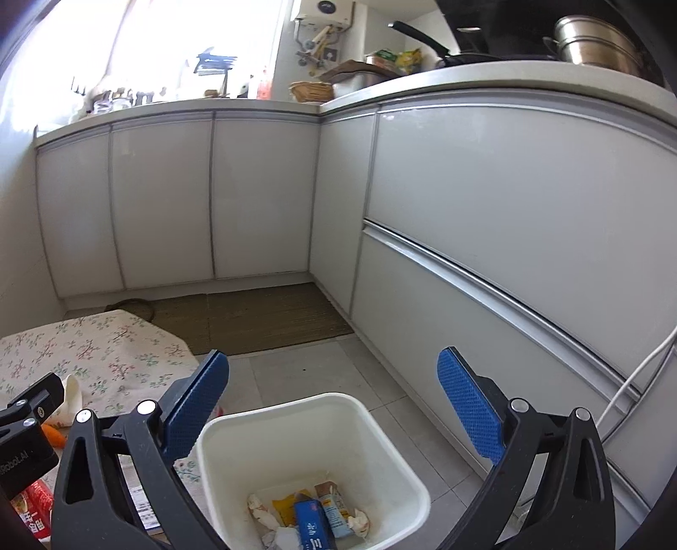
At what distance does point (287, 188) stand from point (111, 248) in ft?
2.391

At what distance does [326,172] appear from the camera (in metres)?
0.872

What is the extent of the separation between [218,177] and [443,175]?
2.401 ft

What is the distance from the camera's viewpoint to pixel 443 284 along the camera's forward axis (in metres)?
0.456

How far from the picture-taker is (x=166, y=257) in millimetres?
834

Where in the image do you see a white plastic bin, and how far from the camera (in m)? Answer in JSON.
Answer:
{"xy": [360, 419], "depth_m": 0.311}

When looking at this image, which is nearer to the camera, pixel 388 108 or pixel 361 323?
pixel 388 108

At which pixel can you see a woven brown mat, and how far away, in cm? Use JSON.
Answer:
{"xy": [262, 317], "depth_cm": 91.1}

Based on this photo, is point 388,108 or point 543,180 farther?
point 388,108

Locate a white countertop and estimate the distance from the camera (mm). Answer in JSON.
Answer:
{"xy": [466, 81], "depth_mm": 298}

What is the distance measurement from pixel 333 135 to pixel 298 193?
26.9 cm

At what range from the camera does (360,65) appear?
0.570 m

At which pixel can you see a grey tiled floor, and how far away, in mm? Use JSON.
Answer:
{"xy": [296, 377], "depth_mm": 685}

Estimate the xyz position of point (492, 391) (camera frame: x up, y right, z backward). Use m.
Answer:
(-0.038, 0.054, -0.071)

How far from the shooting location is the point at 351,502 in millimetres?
347

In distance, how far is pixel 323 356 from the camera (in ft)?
2.544

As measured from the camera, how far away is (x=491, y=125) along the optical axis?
30.5cm

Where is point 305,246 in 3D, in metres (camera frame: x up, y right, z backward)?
(0.138, -0.116, -1.070)

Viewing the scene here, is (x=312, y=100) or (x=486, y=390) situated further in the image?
(x=312, y=100)

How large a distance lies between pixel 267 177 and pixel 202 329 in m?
0.586

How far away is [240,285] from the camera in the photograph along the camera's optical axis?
1.035 metres
